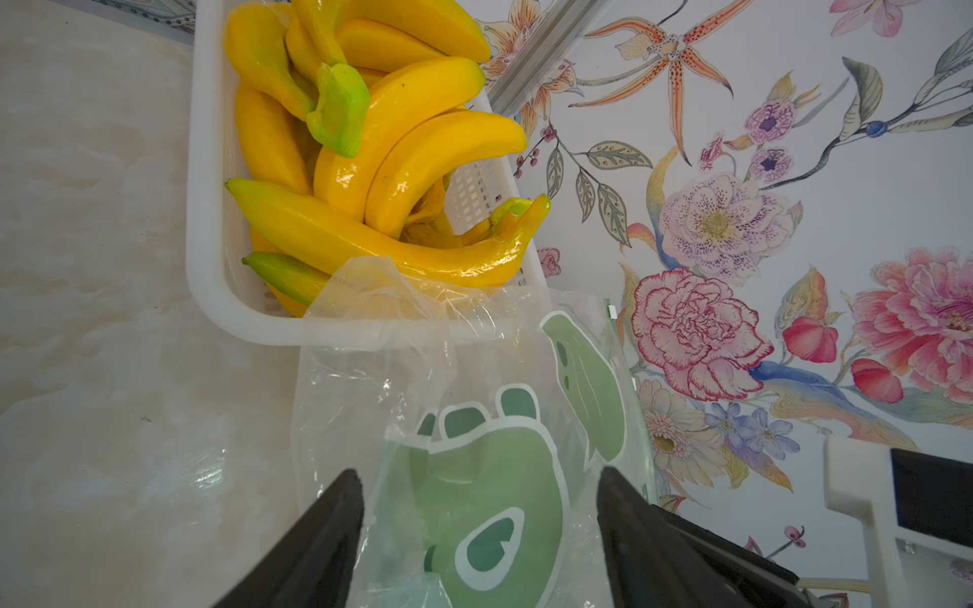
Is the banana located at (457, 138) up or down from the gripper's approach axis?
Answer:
up
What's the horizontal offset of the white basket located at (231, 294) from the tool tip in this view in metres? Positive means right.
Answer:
-0.119
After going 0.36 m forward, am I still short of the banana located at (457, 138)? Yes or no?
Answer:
No
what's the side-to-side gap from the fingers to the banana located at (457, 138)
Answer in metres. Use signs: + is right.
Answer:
-0.018
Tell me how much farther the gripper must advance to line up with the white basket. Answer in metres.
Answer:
0.082
